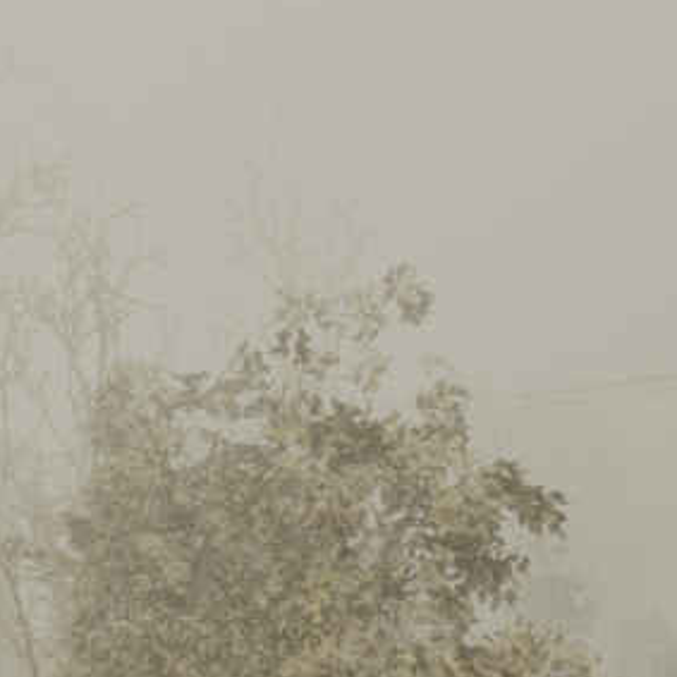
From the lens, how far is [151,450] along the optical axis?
25.0ft

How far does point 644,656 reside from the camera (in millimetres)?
29705

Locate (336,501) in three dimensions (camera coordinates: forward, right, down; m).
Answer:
(7.16, -0.09, 1.53)

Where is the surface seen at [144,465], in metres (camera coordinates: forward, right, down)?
(7.63, -2.03, 1.34)

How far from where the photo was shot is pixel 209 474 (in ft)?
28.0

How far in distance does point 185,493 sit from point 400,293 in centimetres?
319

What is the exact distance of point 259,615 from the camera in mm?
7336

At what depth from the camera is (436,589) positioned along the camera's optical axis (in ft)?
22.8

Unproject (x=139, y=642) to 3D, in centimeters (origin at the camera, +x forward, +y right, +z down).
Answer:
(745, -204, 311)

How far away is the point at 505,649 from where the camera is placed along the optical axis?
28.2 feet

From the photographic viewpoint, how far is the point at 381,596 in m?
7.27

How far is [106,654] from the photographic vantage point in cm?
802

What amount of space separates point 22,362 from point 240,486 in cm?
347

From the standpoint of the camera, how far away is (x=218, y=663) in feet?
25.1
